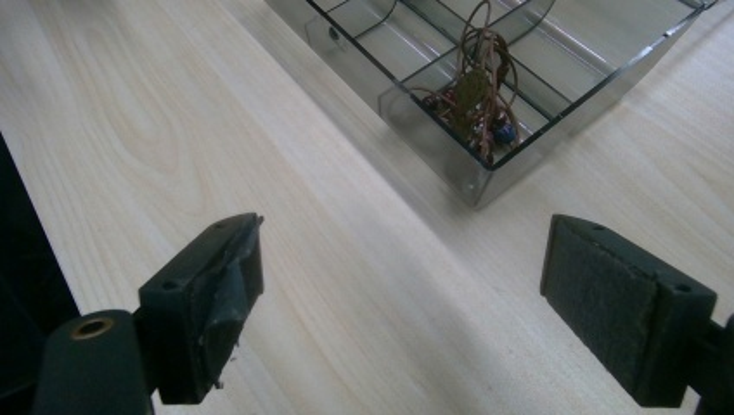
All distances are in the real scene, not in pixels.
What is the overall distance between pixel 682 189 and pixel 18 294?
374 mm

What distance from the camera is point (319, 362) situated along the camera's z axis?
0.146 meters

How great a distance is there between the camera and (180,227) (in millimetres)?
172

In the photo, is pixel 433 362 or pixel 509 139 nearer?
pixel 433 362

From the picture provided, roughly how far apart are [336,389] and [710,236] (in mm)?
168

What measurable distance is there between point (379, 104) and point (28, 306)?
252 millimetres

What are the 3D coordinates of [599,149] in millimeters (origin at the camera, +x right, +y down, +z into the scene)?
(111, -27, 178)

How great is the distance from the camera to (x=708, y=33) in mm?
205

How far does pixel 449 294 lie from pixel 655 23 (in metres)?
0.195

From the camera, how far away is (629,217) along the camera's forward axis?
0.535 feet

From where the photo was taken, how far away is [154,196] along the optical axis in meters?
0.180

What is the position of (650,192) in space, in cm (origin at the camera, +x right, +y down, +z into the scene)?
(12.7, -0.6, 16.8)

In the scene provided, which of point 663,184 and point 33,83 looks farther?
point 33,83

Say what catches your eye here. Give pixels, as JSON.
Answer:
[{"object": "clear compartment box", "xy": [483, 185]}]

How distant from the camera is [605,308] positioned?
77mm

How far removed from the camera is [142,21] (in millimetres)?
232

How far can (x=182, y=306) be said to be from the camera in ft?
0.205
